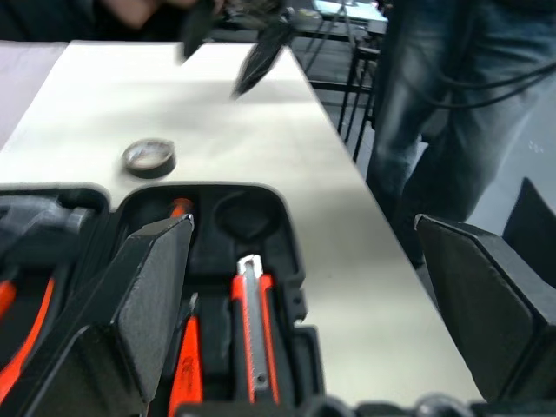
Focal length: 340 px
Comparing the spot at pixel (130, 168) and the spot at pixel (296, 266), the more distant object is the spot at pixel (130, 168).
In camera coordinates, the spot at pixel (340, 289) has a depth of 10 in.
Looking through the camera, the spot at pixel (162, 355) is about 3 in away.
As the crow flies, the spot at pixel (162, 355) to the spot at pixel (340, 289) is 8 in.
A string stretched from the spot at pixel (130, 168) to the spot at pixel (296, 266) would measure 8 in.
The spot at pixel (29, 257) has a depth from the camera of 9 in.
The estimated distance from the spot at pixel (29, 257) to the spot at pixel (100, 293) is 8 in.
